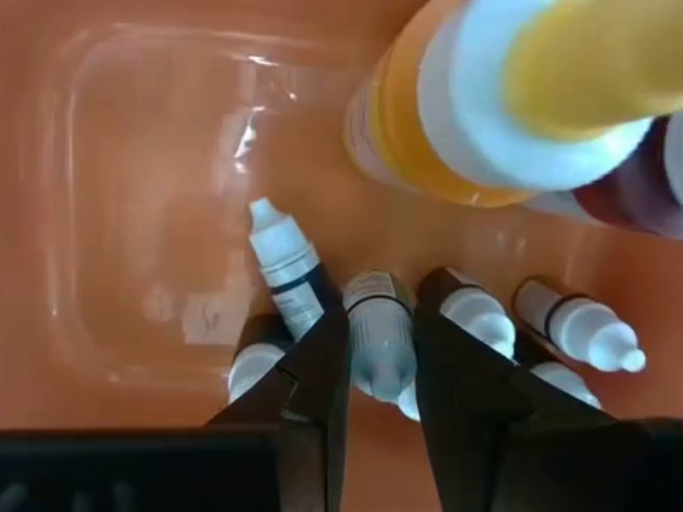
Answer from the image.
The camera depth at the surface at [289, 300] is 5.4 in.
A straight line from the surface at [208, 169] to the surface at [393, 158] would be 3.3 in long.
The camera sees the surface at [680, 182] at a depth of 2.7 in.
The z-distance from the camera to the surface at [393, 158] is 3.1 in.
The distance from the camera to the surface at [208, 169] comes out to 5.7 in.
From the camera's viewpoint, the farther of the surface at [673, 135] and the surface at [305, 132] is the surface at [305, 132].
